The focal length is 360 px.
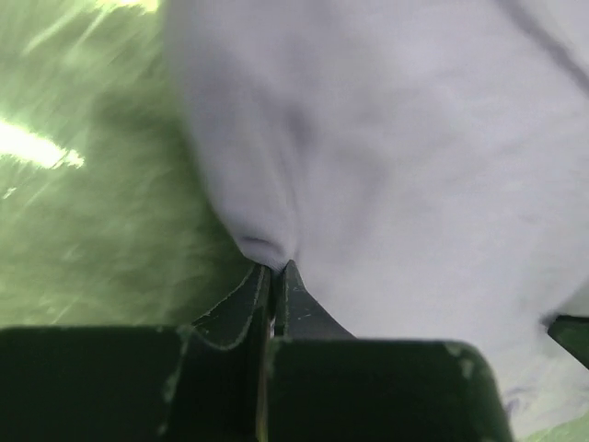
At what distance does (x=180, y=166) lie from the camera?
141 mm

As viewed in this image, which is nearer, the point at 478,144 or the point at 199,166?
the point at 199,166

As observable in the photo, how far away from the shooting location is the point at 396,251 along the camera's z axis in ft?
0.69

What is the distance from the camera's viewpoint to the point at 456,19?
163mm

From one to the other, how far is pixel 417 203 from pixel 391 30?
0.09 metres

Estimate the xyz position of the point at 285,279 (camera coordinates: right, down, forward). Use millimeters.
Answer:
(-2, 18, 115)

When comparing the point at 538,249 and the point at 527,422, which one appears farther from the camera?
the point at 527,422

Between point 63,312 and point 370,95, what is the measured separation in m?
0.16

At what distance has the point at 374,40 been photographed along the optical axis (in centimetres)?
15.1

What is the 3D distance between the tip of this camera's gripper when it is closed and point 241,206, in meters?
0.03

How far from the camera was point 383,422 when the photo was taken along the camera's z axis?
2.8cm

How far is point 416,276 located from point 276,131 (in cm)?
13.4

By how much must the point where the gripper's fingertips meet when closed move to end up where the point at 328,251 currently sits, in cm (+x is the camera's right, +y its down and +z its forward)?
(2.4, -0.3, 4.0)

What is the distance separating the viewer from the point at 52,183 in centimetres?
12.5

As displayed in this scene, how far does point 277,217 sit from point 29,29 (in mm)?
107

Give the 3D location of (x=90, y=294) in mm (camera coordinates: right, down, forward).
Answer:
(-83, 29, 147)

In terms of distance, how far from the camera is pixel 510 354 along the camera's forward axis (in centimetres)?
31.9

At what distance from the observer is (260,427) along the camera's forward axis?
0.249 feet

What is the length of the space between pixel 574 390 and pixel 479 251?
0.32 m

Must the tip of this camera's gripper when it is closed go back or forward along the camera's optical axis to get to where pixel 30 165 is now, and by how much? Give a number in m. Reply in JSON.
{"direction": "back", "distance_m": 0.029}

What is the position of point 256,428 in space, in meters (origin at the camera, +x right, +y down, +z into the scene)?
(-0.008, 0.043, 0.075)

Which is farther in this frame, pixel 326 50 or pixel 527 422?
pixel 527 422

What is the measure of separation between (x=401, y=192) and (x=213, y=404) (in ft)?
0.54

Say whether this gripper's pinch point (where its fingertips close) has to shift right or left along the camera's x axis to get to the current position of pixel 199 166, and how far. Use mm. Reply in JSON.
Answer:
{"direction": "left", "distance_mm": 32}

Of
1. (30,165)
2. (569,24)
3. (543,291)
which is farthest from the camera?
(543,291)

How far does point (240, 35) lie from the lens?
13.0 centimetres

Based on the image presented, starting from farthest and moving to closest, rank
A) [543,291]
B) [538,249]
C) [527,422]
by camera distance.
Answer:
[527,422]
[543,291]
[538,249]
